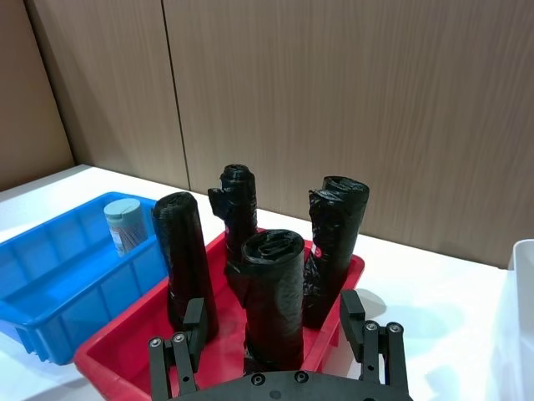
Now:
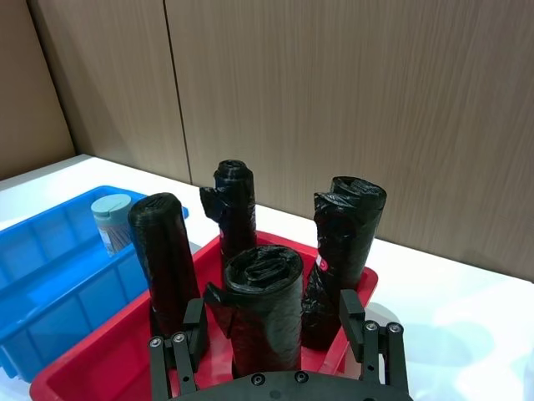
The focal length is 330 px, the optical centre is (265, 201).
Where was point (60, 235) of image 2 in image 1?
[72, 237]
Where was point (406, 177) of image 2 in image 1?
[388, 178]
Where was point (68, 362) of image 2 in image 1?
[102, 338]
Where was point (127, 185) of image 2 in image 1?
[132, 191]
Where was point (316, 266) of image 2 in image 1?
[311, 254]
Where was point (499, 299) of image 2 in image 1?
[470, 282]
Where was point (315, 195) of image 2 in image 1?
[310, 192]
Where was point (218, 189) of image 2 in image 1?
[224, 189]
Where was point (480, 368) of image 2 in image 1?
[453, 338]
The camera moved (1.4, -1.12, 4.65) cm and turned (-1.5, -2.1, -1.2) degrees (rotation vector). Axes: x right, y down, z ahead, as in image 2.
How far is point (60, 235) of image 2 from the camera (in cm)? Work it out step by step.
Same point in image 1: (72, 237)
Lens distortion: small
With the camera's turn undone = (72, 237) rotated by (1.5, 2.1, 1.2) degrees = (88, 224)
Shift in x = 88 − 60 = 28 px
Pixels from centre = 88 − 265 = -177 px
Depth = (focal length × move right − pixels from centre × move ahead) / shift = (330 × 1.4 − (-177) × 4.65) / 28 = (462 − (-823.05)) / 28 = 1285.05 / 28 = 45.9 cm
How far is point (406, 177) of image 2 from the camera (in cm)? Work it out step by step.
Same point in image 1: (388, 178)
Lens distortion: small
With the camera's turn undone = (388, 178) rotated by (1.5, 2.1, 1.2) degrees = (403, 172)
Shift in y = 172 − 177 = -5 px, too small to triangulate
Depth ≈ 42.8 cm
